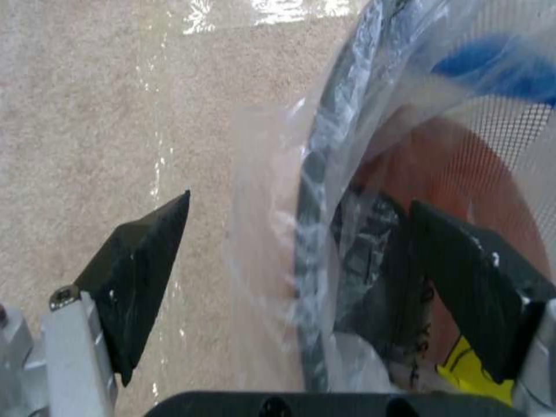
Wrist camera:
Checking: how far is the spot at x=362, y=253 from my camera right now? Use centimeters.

34.7 cm

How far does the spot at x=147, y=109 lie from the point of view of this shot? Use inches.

14.7 in

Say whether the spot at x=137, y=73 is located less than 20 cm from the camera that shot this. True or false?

false

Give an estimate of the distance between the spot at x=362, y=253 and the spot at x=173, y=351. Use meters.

0.243 m

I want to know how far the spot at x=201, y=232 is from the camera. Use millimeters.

354 mm

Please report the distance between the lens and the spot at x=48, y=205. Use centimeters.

34.6 cm

